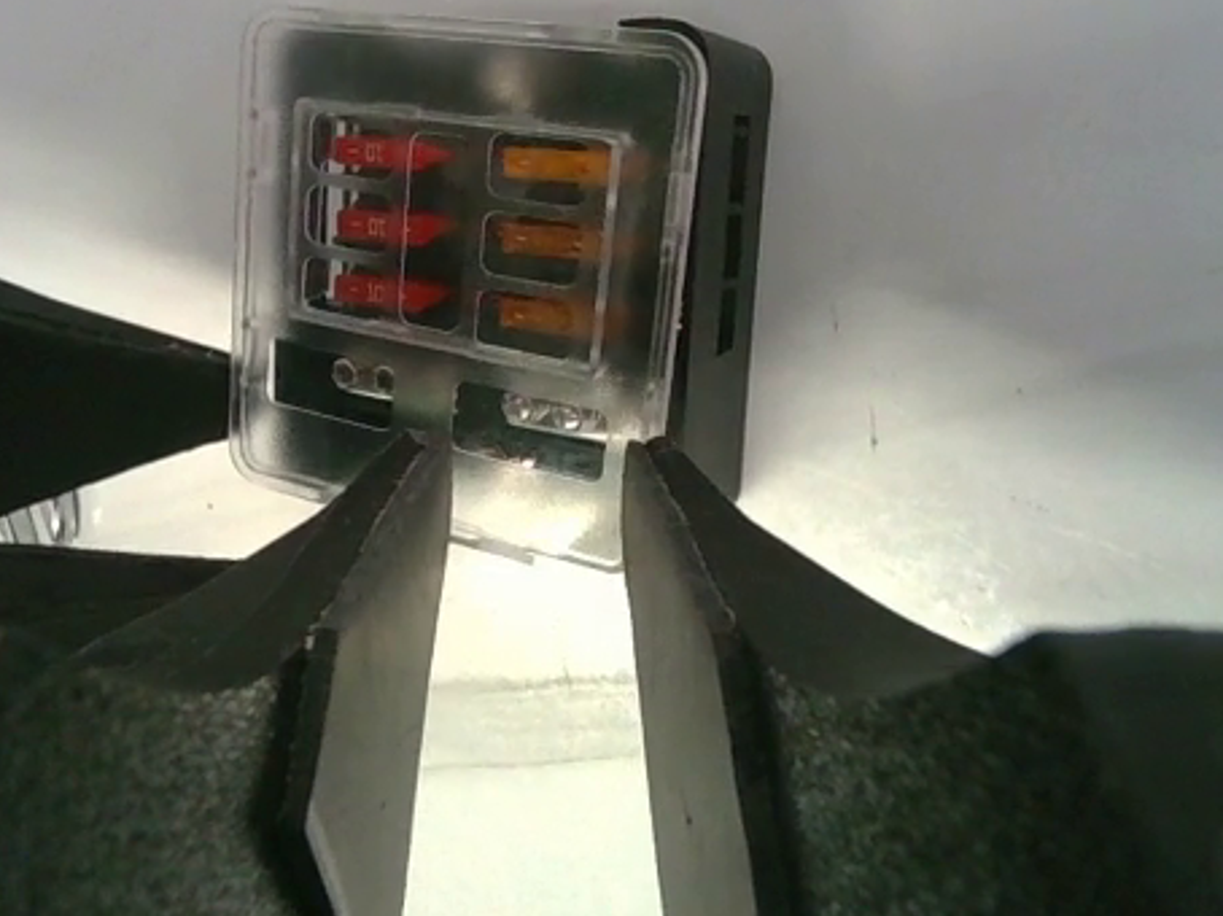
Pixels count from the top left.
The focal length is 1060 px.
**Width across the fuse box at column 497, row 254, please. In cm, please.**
9cm

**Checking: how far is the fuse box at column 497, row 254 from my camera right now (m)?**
Maybe 0.18m.

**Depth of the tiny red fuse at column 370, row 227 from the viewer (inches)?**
7in from the camera.

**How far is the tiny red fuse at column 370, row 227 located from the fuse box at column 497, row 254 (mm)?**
Roughly 26mm in a straight line.

